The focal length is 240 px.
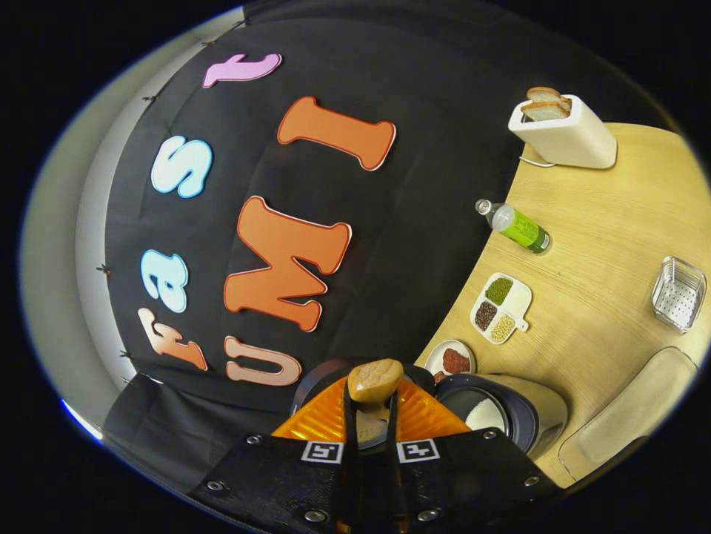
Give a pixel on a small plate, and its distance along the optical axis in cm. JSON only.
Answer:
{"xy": [454, 361], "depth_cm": 57.0}

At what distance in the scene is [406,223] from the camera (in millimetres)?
629

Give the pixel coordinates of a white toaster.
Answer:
[565, 133]

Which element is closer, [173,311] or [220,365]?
[173,311]

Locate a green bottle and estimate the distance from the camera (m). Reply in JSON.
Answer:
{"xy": [521, 226], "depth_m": 0.368}

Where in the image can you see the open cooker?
[509, 415]

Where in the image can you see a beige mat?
(632, 415)

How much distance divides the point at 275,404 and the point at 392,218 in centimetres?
102.2

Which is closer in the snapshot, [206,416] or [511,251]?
[511,251]

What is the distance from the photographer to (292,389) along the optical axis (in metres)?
0.839

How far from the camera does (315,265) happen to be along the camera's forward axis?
0.643 metres

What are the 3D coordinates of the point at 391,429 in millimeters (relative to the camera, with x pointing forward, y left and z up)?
(76, -14, -77)

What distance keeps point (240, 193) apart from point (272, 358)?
2.083 feet

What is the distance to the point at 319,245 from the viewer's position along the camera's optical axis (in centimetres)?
62.5

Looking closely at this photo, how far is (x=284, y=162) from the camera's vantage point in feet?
1.784

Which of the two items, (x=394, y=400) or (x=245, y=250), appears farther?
(x=245, y=250)

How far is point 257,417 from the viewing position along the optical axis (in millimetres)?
830

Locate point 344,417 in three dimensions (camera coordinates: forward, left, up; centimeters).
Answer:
(8.8, 0.6, -7.8)

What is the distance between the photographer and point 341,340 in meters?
0.745

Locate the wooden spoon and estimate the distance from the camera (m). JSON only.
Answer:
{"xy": [374, 380], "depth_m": 0.110}

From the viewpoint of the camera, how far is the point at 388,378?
4.32 inches

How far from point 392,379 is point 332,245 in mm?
542

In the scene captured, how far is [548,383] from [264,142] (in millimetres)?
903
